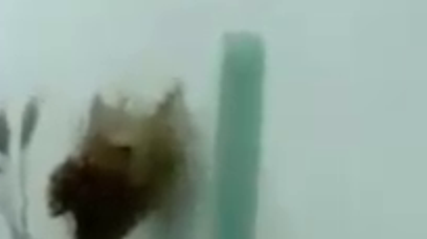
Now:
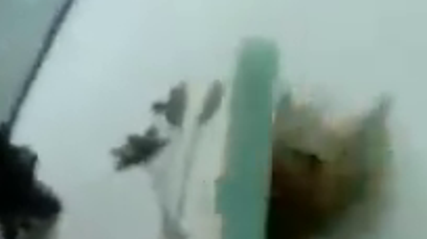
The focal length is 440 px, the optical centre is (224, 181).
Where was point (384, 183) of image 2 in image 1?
[193, 157]
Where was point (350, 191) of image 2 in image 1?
[165, 171]
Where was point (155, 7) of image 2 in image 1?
out of view
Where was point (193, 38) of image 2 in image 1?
[18, 68]
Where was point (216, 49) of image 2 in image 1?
[47, 70]
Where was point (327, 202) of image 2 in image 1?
[142, 186]
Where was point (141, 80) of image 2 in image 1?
out of view
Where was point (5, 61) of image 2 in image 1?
out of view
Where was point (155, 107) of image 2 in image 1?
out of view
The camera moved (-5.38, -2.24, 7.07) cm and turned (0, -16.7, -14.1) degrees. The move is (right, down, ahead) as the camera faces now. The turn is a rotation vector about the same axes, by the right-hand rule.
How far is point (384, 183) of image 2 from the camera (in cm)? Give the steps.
In image 1: (193, 157)
Lens distortion: too large to triangulate
Depth by eye ≈ 51.7 cm
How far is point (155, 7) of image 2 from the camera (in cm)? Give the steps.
In image 1: out of view, so can't triangulate
Depth by eye ≈ 126.1 cm
